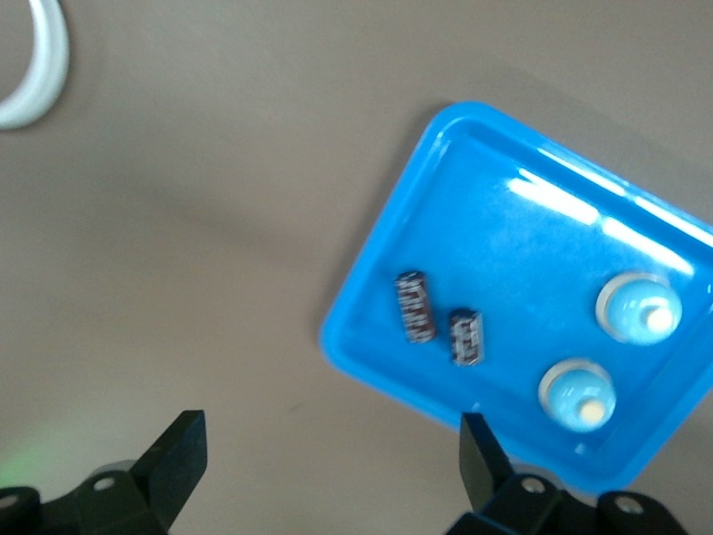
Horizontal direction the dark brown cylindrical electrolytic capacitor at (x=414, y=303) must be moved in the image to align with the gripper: left.
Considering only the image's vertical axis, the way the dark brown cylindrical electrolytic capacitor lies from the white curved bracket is down.
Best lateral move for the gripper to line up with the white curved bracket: left.
